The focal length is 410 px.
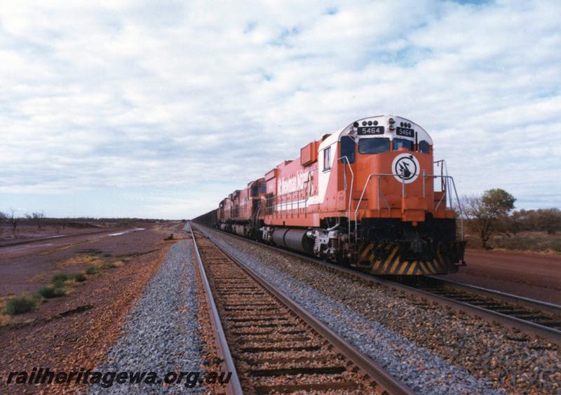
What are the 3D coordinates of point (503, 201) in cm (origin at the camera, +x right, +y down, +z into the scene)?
(1292, 20, 2388)

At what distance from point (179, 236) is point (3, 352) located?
30.1 m

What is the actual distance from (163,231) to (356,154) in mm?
45946

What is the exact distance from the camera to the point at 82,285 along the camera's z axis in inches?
524

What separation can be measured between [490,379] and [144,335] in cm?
433

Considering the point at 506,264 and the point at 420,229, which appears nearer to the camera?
the point at 420,229

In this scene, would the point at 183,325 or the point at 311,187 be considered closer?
the point at 183,325

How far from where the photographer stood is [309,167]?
14.0 meters

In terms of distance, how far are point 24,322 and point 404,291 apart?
7.93m

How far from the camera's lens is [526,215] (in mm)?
33906

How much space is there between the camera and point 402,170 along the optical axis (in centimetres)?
980

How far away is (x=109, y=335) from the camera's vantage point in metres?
6.07

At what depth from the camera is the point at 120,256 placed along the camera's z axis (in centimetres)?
2270

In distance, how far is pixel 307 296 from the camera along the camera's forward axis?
8.31 m

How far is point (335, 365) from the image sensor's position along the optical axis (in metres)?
4.44

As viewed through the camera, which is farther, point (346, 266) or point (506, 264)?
point (506, 264)

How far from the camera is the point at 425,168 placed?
10.1 meters

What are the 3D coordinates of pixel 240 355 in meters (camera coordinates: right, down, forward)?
(-0.47, 1.83, 4.77)

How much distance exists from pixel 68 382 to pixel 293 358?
243cm

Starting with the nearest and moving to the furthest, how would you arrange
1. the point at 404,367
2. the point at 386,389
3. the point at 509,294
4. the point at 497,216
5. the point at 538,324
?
the point at 386,389, the point at 404,367, the point at 538,324, the point at 509,294, the point at 497,216

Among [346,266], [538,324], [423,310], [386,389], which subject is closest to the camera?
[386,389]

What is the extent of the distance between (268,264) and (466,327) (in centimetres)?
845

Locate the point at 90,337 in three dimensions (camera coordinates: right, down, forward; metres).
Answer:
(-2.95, 2.17, 6.39)
